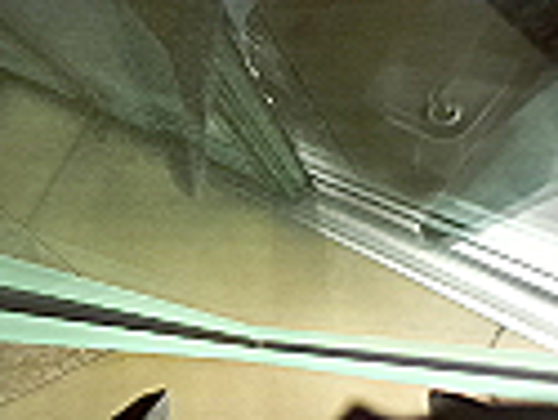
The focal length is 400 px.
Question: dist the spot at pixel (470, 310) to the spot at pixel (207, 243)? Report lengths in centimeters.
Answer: ~76 cm

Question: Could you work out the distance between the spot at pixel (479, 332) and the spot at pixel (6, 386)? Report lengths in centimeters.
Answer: Estimated: 138 cm.

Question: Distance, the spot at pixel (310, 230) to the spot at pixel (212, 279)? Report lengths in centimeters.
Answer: Roughly 34 cm in a straight line.

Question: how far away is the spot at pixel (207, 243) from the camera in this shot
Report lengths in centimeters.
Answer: Roughly 125 cm.

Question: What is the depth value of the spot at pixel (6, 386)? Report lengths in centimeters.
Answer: Roughly 117 cm from the viewpoint.

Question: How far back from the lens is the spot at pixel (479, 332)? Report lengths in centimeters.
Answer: Approximately 111 cm.

